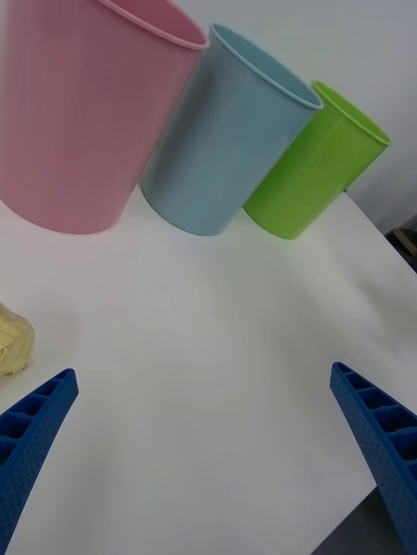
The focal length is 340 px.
Prompt: Estimate, in the real 3D scene, the distance from the surface at (340, 83) to the surface at (185, 147). Use a full sentence.
Response: Taking depth into account, the surface at (340, 83) and the surface at (185, 147) are 48.3 centimeters apart.

Prompt: What depth would a depth sensor at the camera report for the bins @ (230, 130)? Use a full sentence.
Response: In this image, the depth of the bins @ (230, 130) is roughly 39.1 centimeters.

Prompt: How far off is the surface at (155, 290) from whoever took this picture? Use a full sentence.
Response: The range from the camera to the surface at (155, 290) is 38.6 centimeters.

Prompt: I want to know how far the green bin @ (312, 168) is from the surface at (291, 29). Use a full sentence.
Response: Measured in 3D, the distance from the green bin @ (312, 168) to the surface at (291, 29) is 24.9 centimeters.

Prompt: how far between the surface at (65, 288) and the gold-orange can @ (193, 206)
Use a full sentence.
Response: I don't see the gold-orange can anywhere in the frame.

